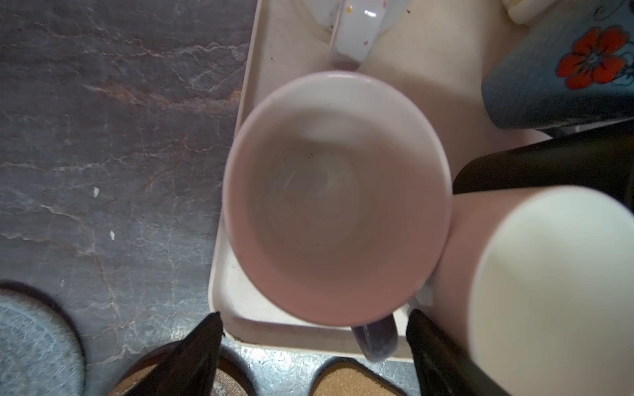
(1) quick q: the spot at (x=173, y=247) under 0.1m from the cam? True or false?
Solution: false
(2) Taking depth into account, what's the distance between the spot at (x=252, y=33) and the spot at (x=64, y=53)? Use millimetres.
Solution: 124mm
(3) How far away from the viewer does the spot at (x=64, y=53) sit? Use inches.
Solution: 5.9in
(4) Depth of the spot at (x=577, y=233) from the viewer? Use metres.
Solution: 0.089m
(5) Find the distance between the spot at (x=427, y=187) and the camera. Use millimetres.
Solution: 94mm
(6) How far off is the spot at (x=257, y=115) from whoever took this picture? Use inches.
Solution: 3.1in
